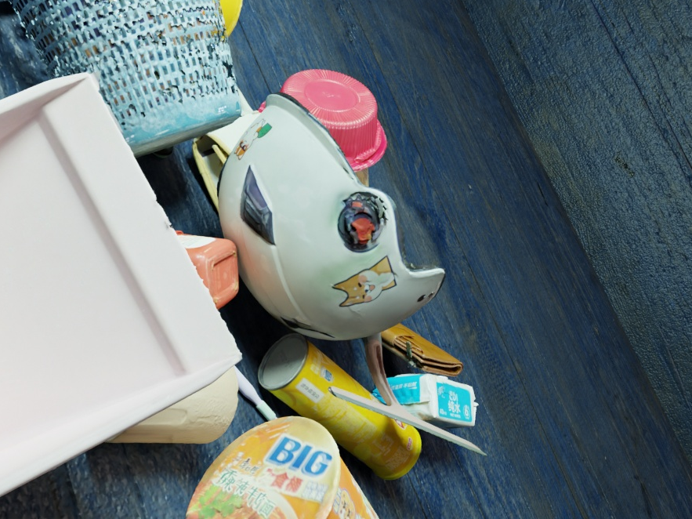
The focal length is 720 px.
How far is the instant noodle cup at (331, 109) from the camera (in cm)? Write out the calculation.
Opposite edges: (297, 72), (378, 161)
Physical span ≈ 16.9 cm
Span in pixels = sqrt((378 - 297)^2 + (161 - 72)^2) = 120 px
Depth = focal length * physical span / span in pixels = 720 * 16.9 / 120 = 101.4 cm
